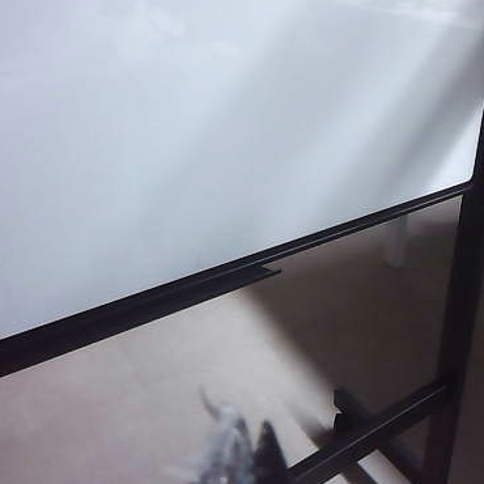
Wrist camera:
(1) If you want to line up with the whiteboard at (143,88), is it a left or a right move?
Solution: Left.
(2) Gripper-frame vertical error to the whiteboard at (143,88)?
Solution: 61mm down.
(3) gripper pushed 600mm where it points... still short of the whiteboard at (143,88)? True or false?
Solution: False.
